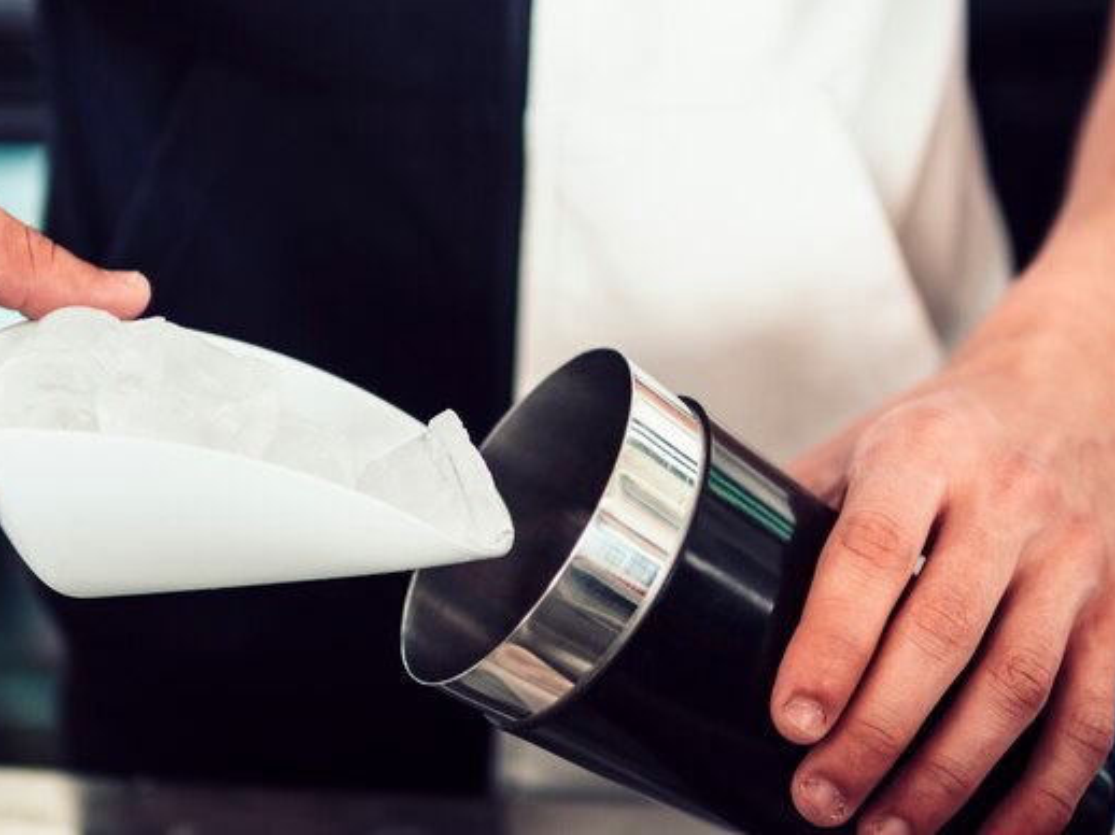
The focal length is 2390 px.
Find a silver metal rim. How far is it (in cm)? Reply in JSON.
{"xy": [601, 569], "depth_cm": 57.4}
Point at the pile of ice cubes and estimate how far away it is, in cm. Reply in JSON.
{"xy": [220, 412], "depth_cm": 59.7}
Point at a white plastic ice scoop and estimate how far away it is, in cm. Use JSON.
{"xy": [205, 463], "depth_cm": 56.5}
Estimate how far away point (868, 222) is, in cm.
84.6
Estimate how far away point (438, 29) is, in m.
0.83
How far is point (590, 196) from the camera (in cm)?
84.7
